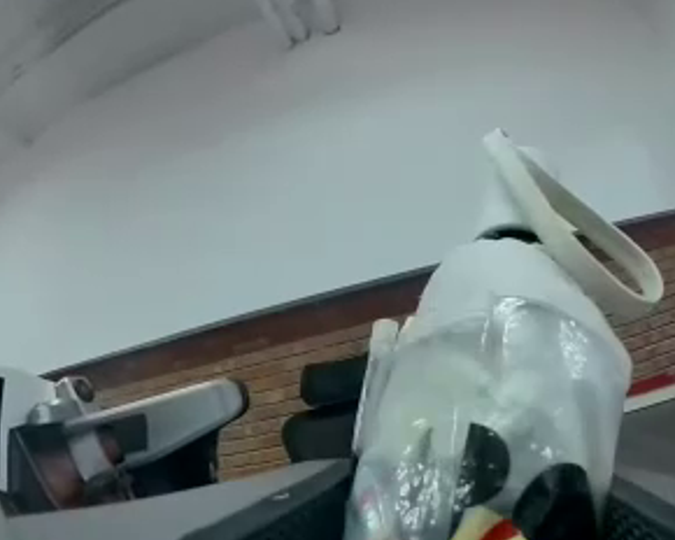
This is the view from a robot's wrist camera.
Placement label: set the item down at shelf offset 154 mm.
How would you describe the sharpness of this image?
Soft and somewhat blurry
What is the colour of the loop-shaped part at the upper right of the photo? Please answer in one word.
White
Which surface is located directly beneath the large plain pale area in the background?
A brown, brick-patterned surface is beneath the plain pale area.
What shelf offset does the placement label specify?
The label specifies a shelf offset of 154 mm.
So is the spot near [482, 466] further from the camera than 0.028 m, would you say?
Yes
